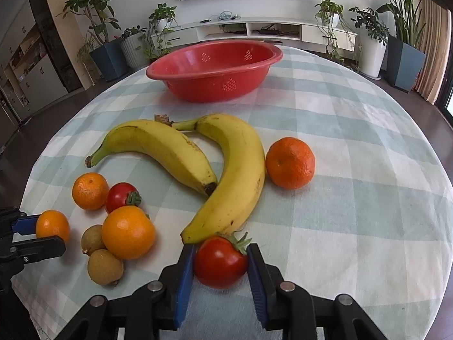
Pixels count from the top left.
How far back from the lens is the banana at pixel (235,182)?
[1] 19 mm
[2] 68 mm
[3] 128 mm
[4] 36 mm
[3] 128 mm

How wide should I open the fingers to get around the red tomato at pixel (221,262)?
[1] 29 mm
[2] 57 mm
[1] 29 mm

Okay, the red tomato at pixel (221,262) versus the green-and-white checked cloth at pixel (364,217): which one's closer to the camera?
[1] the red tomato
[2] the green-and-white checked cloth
[1] the red tomato

